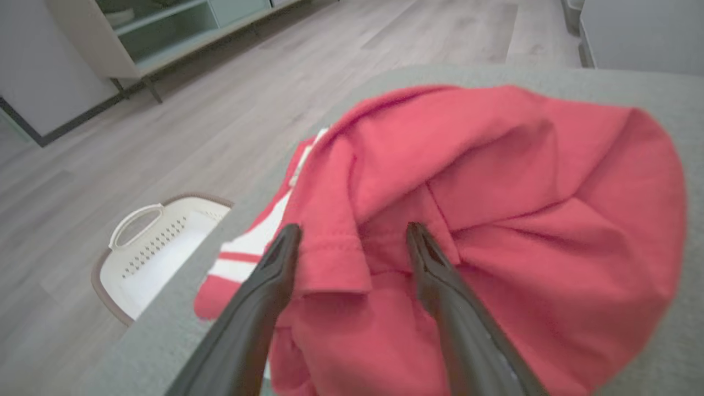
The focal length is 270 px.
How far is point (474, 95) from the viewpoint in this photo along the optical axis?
113 mm

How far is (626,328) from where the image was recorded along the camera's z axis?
0.257 ft

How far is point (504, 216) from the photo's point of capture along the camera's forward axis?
0.307 feet

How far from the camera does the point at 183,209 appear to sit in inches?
23.11

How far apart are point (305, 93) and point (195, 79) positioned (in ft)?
2.622

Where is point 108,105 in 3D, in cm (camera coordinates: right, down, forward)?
(-132.8, -57.2, 140.6)

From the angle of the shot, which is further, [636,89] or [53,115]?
[53,115]

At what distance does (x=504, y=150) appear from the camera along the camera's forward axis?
0.095 meters

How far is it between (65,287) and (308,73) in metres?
1.196

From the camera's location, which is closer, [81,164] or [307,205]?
[307,205]

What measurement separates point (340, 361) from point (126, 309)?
49.5 cm

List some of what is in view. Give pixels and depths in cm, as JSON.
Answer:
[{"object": "white laundry basket", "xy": [159, 248], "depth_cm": 57.1}]

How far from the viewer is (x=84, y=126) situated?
1.302m

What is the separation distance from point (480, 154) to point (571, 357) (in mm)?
73

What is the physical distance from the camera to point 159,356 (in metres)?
0.145

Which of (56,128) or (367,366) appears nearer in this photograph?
(367,366)

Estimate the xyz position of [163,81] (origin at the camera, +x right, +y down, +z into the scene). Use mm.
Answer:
(-1113, -761, 1543)

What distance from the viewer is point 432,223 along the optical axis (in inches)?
3.69
